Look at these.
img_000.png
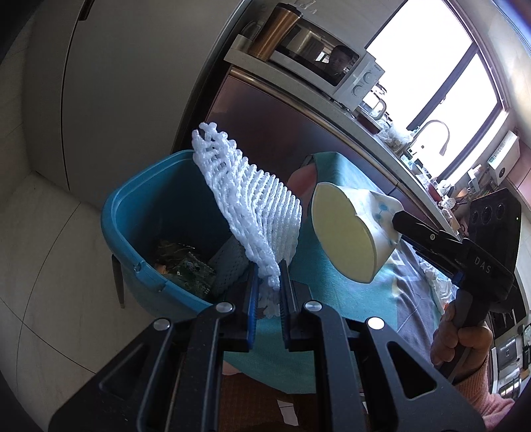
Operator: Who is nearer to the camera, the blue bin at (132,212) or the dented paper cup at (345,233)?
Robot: Pretty sure it's the dented paper cup.
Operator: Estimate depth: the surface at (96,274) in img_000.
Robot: It's roughly 0.571 m from the lens.
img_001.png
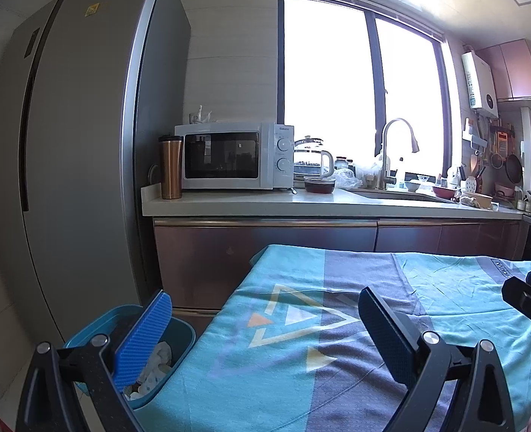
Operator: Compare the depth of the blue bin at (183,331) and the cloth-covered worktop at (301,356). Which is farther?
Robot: I'd go with the blue bin.
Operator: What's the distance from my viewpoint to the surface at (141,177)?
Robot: 0.644 m.
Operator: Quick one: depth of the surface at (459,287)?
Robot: It's about 0.320 m away.
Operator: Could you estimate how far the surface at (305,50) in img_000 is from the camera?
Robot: I'd estimate 0.532 m.
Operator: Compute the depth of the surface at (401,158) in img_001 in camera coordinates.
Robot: Around 1.236 m.
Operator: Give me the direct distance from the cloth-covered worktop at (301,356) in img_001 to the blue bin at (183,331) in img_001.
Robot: 0.205 m or so.
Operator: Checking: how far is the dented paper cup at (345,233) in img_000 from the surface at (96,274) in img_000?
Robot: Roughly 0.873 m.
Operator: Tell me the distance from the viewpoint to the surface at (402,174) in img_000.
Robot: Looks like 0.650 m.
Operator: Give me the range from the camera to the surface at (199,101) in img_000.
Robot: It's 0.505 m away.
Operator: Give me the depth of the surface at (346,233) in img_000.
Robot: 0.144 m or so.
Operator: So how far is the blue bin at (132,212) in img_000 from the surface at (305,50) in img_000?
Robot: Just about 0.722 m.
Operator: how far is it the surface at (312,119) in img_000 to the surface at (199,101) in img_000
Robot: Roughly 0.336 m.
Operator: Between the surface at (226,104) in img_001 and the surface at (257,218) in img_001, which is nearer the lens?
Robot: The surface at (257,218) in img_001, I think.
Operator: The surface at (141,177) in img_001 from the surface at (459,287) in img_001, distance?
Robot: They're about 0.870 m apart.
